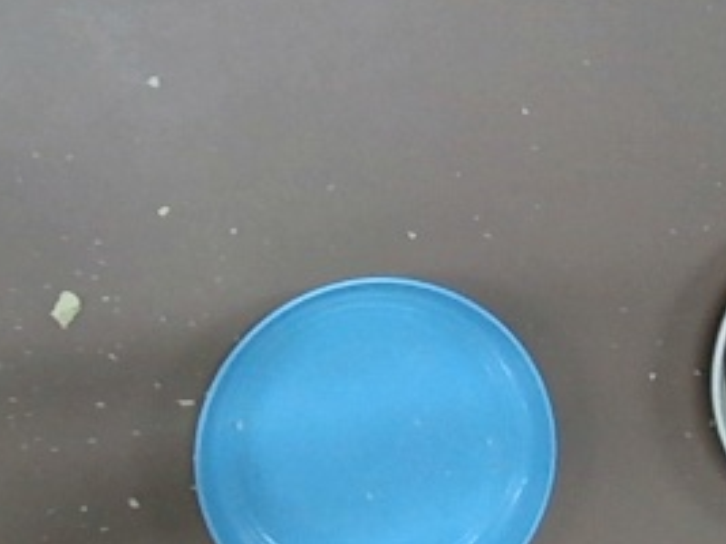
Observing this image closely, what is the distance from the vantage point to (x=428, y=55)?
0.577m

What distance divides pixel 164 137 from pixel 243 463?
184 millimetres

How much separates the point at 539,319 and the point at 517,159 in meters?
0.091

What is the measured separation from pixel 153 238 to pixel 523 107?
0.215 m

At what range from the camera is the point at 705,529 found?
0.637 metres

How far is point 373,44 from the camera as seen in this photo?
0.572 meters

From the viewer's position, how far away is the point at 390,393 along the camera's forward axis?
0.592m

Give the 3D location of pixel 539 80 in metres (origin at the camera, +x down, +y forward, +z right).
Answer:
(-0.106, 0.589, 0.096)

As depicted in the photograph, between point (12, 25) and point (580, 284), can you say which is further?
point (580, 284)

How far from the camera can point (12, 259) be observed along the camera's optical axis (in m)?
0.556

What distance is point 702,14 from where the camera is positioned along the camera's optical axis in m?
0.598

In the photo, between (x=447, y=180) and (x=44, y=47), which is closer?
(x=44, y=47)

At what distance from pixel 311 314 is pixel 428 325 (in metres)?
0.065

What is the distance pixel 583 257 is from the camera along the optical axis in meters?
0.605

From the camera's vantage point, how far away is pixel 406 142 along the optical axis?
22.88 inches

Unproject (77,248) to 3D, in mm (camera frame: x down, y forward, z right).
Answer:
(-13, 560, -155)

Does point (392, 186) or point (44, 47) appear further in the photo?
point (392, 186)

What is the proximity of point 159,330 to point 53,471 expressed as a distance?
0.099m

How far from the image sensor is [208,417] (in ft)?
1.853

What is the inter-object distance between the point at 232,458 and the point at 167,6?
0.247 metres

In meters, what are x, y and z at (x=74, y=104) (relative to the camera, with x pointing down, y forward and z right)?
(-0.089, 0.551, -0.154)
